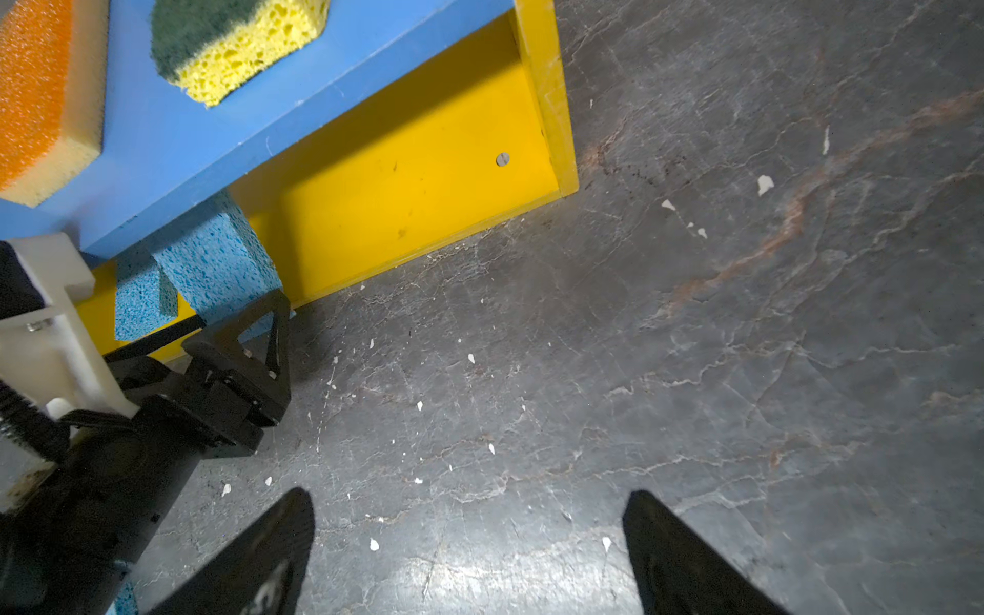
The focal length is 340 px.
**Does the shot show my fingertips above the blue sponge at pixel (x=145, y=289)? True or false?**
False

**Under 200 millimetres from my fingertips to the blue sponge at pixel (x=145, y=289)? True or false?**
False

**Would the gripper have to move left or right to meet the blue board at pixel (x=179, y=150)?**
left

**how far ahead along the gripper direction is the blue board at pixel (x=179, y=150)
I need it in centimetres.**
10.3

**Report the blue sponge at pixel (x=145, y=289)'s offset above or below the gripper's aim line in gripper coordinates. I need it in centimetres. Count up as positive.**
-5.2

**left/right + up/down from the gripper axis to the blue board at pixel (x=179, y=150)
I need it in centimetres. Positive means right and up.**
[-13.2, 7.8]

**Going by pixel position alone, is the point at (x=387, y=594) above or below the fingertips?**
Below

